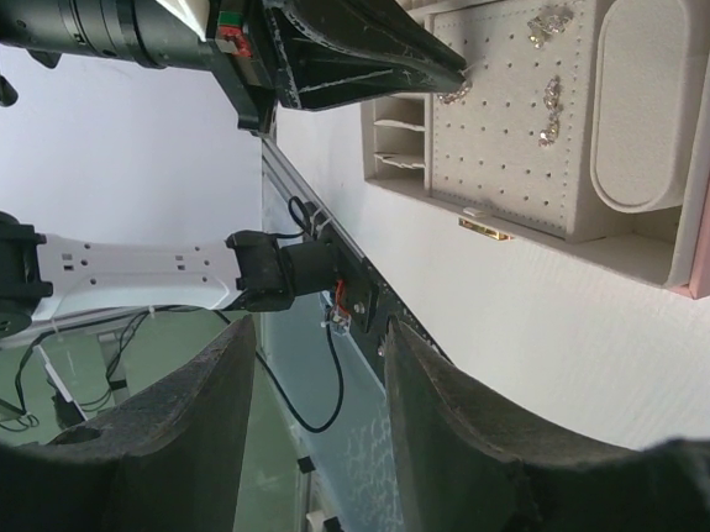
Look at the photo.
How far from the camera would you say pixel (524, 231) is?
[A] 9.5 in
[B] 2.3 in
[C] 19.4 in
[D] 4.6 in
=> A
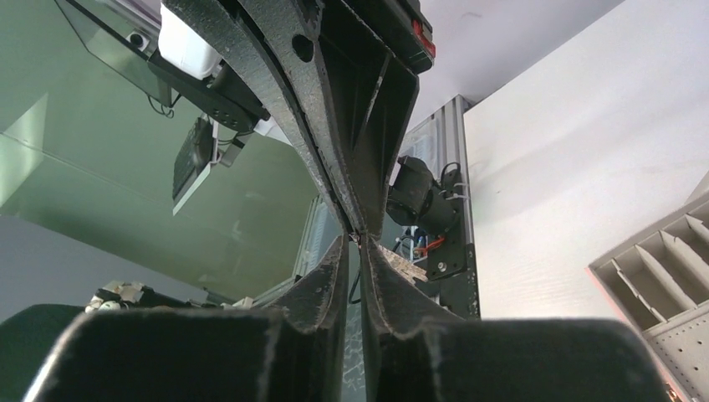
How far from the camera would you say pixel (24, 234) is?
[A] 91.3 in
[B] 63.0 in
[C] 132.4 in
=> B
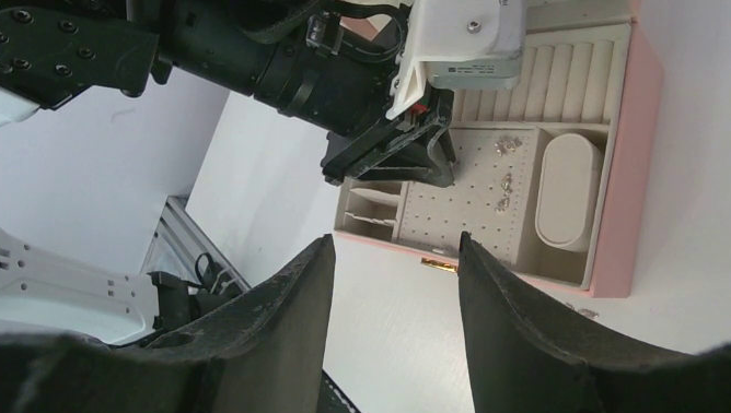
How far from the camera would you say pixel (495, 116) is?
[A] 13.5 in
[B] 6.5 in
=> A
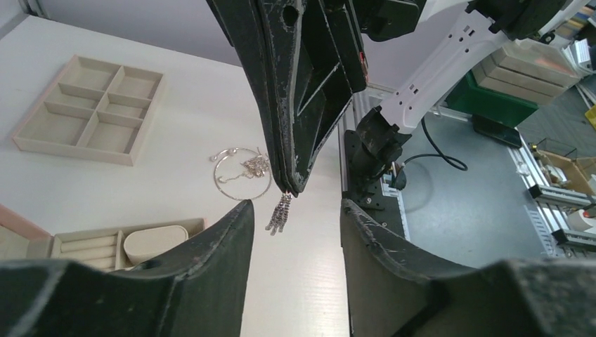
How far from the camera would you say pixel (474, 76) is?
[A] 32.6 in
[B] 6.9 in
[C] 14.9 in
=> A
